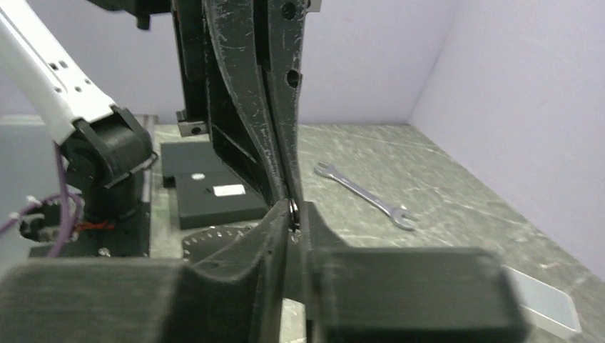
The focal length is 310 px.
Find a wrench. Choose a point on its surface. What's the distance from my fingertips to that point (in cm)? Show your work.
Where the fingertips would meet: at (296, 209), depth ≈ 14.9 cm
Wrench: at (326, 171), depth ≈ 63.3 cm
Ahead = object depth - fingertip depth = 63.3 - 14.9 = 48.4 cm
Right of the fingertips ≈ 4.3 cm
Down from the fingertips ≈ -1.6 cm
Straight-line distance = √(ahead² + right² + down²) = √(48.4² + 4.3² + (-1.6)²) = 48.6 cm
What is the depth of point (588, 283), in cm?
51.9
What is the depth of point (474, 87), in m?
0.746
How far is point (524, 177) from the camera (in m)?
0.647
